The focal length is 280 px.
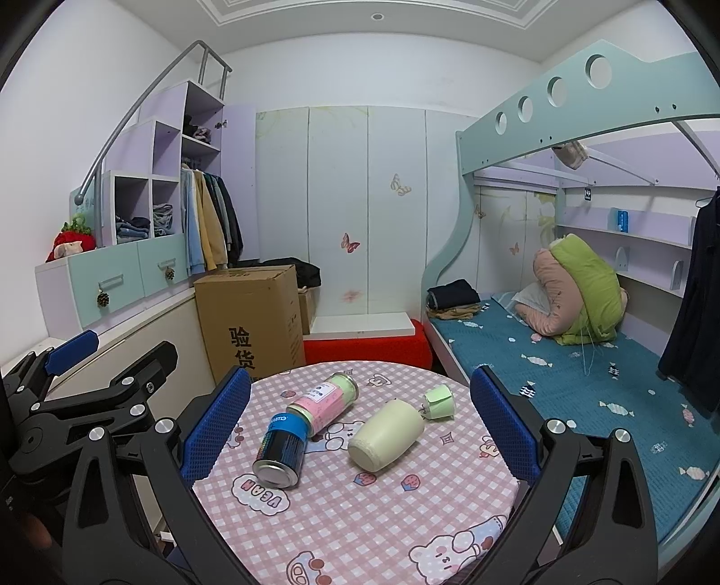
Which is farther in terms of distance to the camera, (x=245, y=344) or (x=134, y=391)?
(x=245, y=344)

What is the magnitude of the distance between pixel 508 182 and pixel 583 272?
0.885m

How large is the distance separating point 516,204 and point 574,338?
1.083 m

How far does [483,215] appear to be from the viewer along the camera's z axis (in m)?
1.783

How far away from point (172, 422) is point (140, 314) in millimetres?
1159

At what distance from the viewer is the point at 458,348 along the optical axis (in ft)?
4.293

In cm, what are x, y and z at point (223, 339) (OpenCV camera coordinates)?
(-65.9, 24.1, 120.0)

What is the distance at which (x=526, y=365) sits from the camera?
42.12 inches

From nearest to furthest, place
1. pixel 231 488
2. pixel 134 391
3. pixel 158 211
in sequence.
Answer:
pixel 134 391, pixel 231 488, pixel 158 211

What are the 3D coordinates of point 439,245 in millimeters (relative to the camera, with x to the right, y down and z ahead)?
(544, -306, 1846)

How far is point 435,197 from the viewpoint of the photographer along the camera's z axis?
1.759 m

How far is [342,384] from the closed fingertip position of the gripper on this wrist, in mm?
384

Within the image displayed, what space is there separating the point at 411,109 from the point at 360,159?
53.3 cm

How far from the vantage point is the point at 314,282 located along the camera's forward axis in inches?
67.68

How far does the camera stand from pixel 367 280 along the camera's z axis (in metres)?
1.896

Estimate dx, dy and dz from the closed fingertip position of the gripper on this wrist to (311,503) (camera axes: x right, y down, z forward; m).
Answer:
(-0.068, 0.254, 0.160)

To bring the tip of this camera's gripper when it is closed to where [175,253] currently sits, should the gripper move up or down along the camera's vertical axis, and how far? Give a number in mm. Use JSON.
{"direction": "up", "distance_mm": 213}

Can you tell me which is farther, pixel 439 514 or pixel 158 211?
pixel 158 211

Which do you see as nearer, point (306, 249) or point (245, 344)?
point (245, 344)

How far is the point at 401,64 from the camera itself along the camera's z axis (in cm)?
150.1

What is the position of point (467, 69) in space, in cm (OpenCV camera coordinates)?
(82.3, -169.7, 150.0)

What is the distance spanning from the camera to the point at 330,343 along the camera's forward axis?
1.582m

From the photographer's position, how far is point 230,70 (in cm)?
141.0

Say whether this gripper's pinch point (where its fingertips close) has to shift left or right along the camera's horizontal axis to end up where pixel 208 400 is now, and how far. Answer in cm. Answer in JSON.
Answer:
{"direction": "left", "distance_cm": 5.5}

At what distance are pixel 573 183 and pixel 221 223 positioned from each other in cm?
248.7

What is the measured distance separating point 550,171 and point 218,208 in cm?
204.3

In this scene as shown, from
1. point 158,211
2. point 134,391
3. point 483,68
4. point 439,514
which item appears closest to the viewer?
point 134,391
